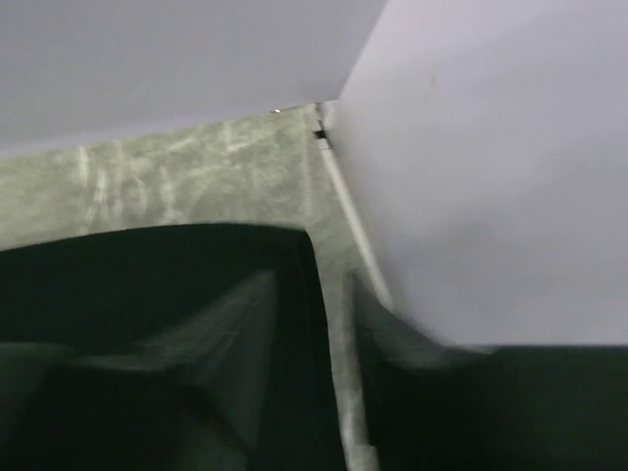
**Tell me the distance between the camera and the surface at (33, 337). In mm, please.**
217 millimeters

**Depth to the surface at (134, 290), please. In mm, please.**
237 millimeters

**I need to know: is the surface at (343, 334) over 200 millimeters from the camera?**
Yes

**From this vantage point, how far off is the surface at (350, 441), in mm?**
253 millimeters

